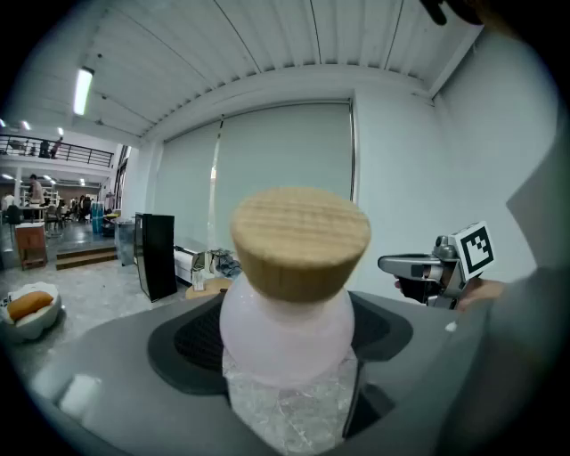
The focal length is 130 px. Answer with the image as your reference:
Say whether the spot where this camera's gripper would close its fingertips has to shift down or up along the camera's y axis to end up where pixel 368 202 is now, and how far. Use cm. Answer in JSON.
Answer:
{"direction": "up", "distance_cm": 25.9}

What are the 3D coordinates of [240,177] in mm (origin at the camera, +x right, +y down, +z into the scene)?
(-541, -609, 1546)

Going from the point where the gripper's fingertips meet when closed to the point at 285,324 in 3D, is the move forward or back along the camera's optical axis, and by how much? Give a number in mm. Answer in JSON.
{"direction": "back", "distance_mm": 54}

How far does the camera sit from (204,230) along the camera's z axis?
176.6cm

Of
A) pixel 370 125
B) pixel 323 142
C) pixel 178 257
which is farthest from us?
pixel 178 257

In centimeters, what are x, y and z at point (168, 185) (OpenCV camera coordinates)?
(-219.0, -78.5, 200.5)

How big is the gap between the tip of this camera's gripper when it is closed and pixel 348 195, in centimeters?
129.8

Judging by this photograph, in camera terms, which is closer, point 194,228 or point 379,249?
point 379,249

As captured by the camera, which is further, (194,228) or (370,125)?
(194,228)

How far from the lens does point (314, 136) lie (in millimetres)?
1263

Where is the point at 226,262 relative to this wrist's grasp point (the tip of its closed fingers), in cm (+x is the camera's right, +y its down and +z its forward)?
(-65.8, 33.7, 129.1)

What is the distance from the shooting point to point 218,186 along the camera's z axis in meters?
1.655

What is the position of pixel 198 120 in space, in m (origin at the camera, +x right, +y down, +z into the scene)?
(-1.428, -1.756, 1.629)

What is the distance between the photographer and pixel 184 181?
185.5cm

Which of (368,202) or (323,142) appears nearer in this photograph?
(368,202)

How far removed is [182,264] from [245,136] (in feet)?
6.575

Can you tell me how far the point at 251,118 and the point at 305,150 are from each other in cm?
92.0

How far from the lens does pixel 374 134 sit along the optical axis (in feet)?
3.089

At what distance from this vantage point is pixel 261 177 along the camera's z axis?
146.5 centimetres

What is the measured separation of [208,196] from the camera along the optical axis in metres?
1.707

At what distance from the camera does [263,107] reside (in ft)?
4.556

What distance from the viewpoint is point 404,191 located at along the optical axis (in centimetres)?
89.8

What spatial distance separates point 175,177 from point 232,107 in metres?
1.540

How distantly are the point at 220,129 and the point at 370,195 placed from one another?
6.993 feet

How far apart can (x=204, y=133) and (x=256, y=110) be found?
0.947 m

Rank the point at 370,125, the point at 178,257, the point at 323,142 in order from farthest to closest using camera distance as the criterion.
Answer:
1. the point at 178,257
2. the point at 323,142
3. the point at 370,125

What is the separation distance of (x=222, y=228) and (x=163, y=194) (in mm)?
1744
